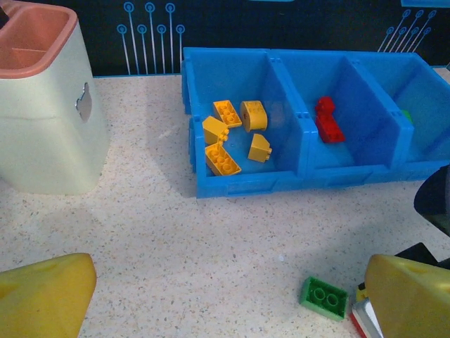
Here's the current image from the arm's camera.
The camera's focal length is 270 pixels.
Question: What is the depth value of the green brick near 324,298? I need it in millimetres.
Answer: About 325 millimetres

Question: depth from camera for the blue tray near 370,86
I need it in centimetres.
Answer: About 44.3 centimetres

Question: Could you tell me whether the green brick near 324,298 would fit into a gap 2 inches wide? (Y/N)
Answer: Y

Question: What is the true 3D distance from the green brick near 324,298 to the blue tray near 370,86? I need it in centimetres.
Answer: About 33.5 centimetres

